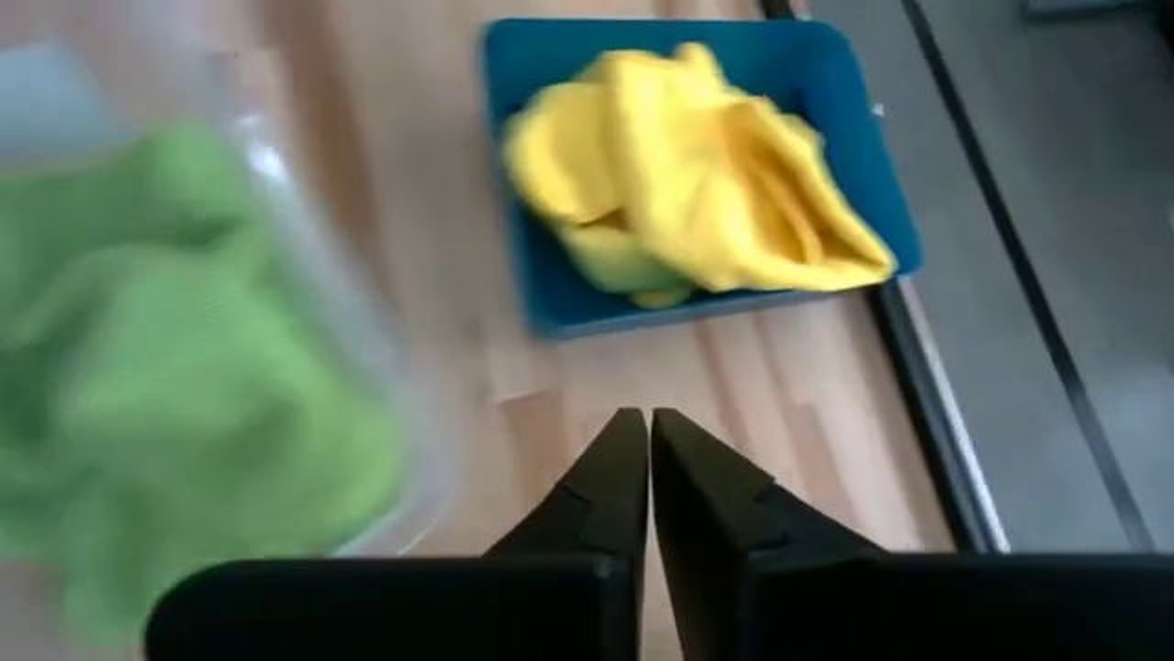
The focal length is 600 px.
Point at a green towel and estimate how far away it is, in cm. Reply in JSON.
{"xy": [202, 448], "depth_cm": 19.7}
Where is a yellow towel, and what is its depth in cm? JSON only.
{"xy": [670, 175], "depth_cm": 33.5}
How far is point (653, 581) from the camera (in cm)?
35.4
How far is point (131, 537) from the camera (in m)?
0.223
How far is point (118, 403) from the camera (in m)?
0.169
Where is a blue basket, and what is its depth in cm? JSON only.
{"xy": [789, 61], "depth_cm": 43.3}
